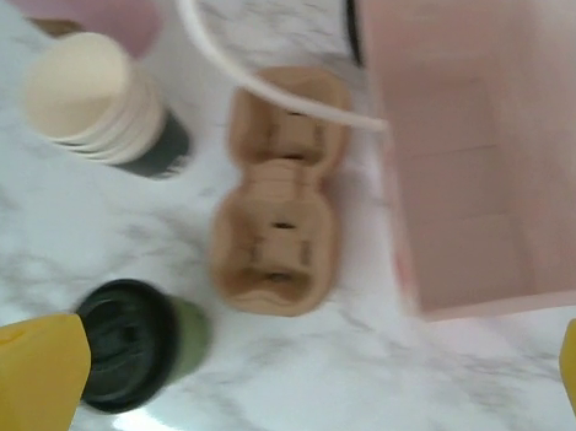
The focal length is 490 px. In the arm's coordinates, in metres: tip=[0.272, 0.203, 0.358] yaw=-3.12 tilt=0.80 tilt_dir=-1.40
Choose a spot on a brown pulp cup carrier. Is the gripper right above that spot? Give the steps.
Brown pulp cup carrier: at (276, 224)
Spot straight below the gripper: (389, 337)
Gap right in the picture ≈ -0.095 m
Gap up in the picture ≈ 0.096 m
Picture right, in the arm's axes = (cos(yaw), sin(yaw)) = (cos(-3.12), sin(-3.12)) = (-1.000, -0.022)
Picture up, in the arm's axes = (-sin(yaw), cos(yaw)) = (0.022, -1.000)
Move = gap right × picture right + gap up × picture up = -0.095 × (-1.000, -0.022) + 0.096 × (0.022, -1.000) = (0.097, -0.094) m
Target = tip + move = (0.272, 0.203) + (0.097, -0.094) = (0.369, 0.109) m
Length of the move = √(0.097² + (-0.094)²) = 0.135 m
Lined up (within 0.02 m)? 0.135 ≥ 0.02, so no
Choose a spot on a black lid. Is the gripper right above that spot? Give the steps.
Black lid: at (129, 321)
Spot straight below the gripper: (389, 337)
Gap right in the picture ≈ -0.170 m
Gap up in the picture ≈ 0.010 m
Picture right, in the arm's axes = (cos(yaw), sin(yaw)) = (cos(-3.12), sin(-3.12)) = (-1.000, -0.022)
Picture up, in the arm's axes = (-sin(yaw), cos(yaw)) = (0.022, -1.000)
Move = gap right × picture right + gap up × picture up = -0.170 × (-1.000, -0.022) + 0.010 × (0.022, -1.000) = (0.170, -0.006) m
Target = tip + move = (0.272, 0.203) + (0.170, -0.006) = (0.442, 0.197) m
Length of the move = √(0.170² + (-0.006)²) = 0.170 m
Lined up (within 0.02 m)? 0.170 ≥ 0.02, so no
